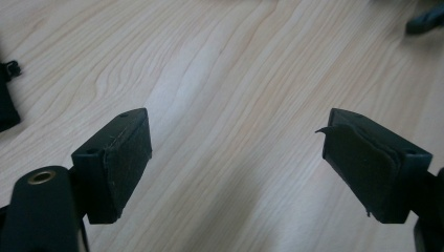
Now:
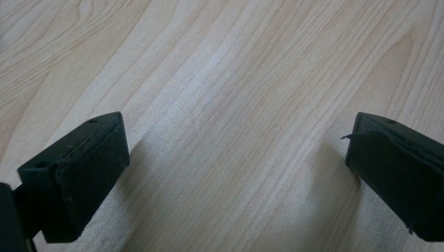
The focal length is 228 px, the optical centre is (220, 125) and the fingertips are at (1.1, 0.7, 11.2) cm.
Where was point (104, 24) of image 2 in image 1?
[118, 102]
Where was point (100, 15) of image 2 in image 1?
[114, 92]
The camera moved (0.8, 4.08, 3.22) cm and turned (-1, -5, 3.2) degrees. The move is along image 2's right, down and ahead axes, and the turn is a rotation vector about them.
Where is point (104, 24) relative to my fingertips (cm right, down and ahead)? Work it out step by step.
Match in image 1: (118, 102)
Lens distortion: small
With the camera's turn undone = (118, 102) rotated by (1, 5, -3.2) degrees = (140, 104)
Parallax in y = 104 − 24 = 80 px
Pixels from centre = 104 − 125 = -21 px
Depth = (focal length × move down − pixels from centre × move ahead) / parallax = (228 × 4.08 − (-21) × 3.22) / 80 = (930.24 − (-67.62)) / 80 = 997.86 / 80 = 12.5 cm
Right of the camera ≈ -6.5 cm
Down from the camera ≈ -5.6 cm
From the fingertips = (right, down, depth) − fingertips = (-6.5, -5.6, 12.5) − (1.1, 0.7, 11.2) = (-7.6, -6.3, 1.3) cm
Between the fingers? no
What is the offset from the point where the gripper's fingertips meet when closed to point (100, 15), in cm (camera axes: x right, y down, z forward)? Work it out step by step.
Match in image 1: (114, 92)
Lens distortion: small
With the camera's turn undone = (114, 92) rotated by (1, 5, -3.2) degrees = (135, 94)
Parallax in y = 94 − 15 = 79 px
Pixels from centre = 94 − 125 = -31 px
Depth = (focal length × move down − pixels from centre × move ahead) / parallax = (228 × 4.08 − (-31) × 3.22) / 79 = (930.24 − (-99.82)) / 79 = 1030.06 / 79 = 13.0 cm
Right of the camera ≈ -7.0 cm
Down from the camera ≈ -6.4 cm
From the fingertips = (right, down, depth) − fingertips = (-7.0, -6.4, 13.0) − (1.1, 0.7, 11.2) = (-8.1, -7.1, 1.8) cm
Between the fingers? no
